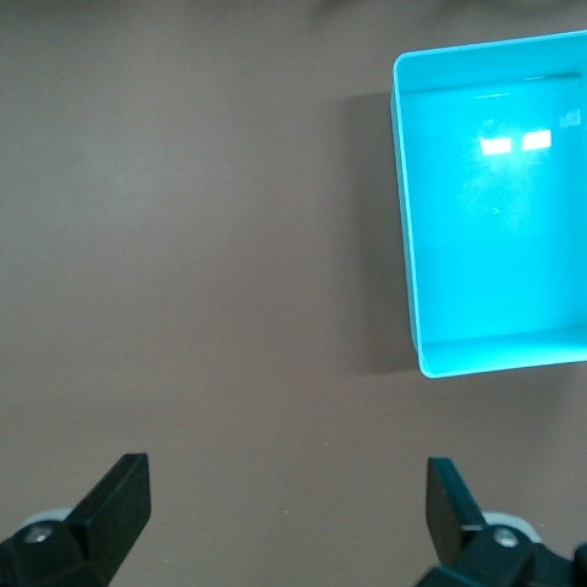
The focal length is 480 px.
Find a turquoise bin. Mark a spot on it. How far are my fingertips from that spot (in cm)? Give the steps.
Where the fingertips would meet: at (292, 467), depth ≈ 16.4 cm
Turquoise bin: at (524, 203), depth ≈ 55.9 cm
Forward = object depth - fingertip depth = 55.9 - 16.4 = 39.5 cm
Right of the fingertips ≈ 24.9 cm
Down from the fingertips ≈ -16.9 cm
Distance = √(forward² + right² + down²) = √(39.5² + 24.9² + (-16.9)²) = 49.7 cm
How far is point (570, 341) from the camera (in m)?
0.532
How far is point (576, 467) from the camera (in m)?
0.610
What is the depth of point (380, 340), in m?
0.588
